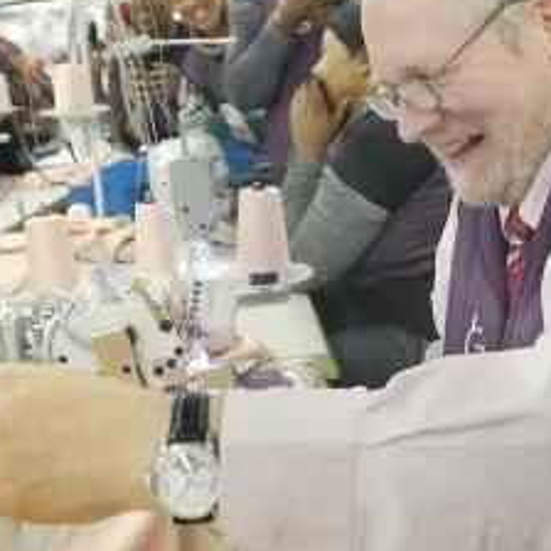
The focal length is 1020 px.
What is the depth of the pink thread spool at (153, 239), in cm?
241.8
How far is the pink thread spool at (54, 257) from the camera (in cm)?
222.7
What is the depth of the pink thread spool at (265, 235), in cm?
236.1
